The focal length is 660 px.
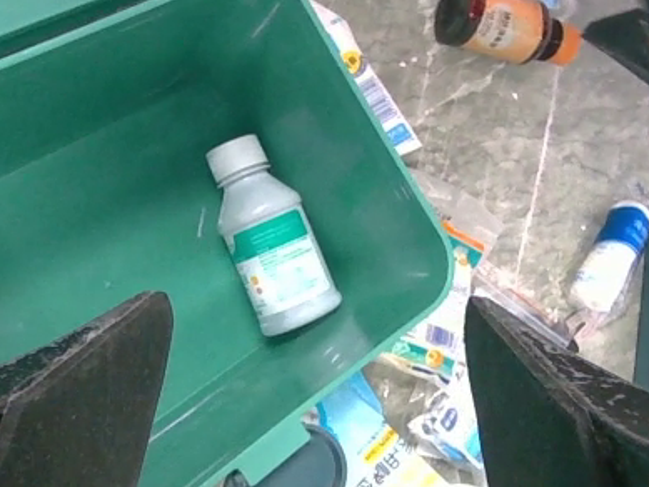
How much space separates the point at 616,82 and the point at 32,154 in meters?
0.428

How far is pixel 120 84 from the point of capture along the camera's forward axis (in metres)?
0.298

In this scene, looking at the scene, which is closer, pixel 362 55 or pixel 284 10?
pixel 284 10

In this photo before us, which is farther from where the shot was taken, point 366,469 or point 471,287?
point 471,287

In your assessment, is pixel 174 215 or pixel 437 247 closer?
pixel 437 247

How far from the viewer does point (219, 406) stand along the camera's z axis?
12.05 inches

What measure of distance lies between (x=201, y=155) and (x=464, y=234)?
164mm

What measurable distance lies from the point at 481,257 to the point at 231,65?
18.9 cm

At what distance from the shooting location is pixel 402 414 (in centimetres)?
38.5

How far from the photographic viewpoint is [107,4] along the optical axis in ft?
0.781

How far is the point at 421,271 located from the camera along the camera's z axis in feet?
0.936

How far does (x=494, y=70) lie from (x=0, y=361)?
0.358 metres

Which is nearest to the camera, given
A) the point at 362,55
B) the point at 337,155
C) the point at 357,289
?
the point at 337,155

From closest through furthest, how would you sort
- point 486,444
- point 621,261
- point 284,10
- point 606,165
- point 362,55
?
point 486,444
point 284,10
point 362,55
point 621,261
point 606,165

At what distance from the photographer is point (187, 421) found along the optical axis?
316mm

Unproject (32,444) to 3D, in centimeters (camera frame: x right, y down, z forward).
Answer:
(-3.7, 2.5, 8.3)

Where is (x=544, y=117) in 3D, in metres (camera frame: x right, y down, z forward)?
(0.161, -0.092, 0.472)

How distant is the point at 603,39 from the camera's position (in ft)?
1.359

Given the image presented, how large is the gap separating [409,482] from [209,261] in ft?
0.527

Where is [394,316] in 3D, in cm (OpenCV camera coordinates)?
(2.9, 3.0, 27.4)

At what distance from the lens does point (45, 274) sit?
0.321 m

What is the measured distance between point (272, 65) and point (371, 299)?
4.66 inches

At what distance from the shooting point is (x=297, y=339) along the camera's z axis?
33.5 cm
